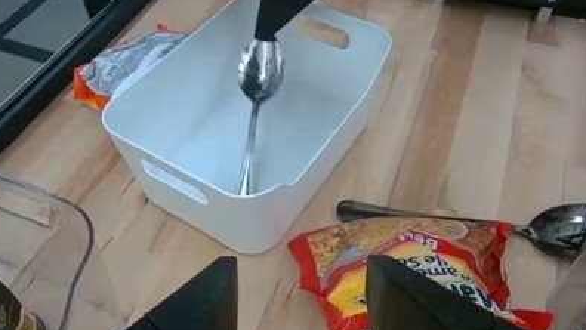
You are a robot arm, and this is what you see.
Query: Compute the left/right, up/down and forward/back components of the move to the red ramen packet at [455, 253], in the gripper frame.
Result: right 0.101 m, down 0.074 m, forward 0.156 m
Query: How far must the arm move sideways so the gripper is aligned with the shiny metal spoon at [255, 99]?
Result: left 0.019 m
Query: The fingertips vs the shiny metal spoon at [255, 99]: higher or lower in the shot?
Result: lower
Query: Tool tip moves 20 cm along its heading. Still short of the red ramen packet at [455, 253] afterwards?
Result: no
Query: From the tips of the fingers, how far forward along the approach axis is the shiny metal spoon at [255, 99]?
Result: around 0.297 m
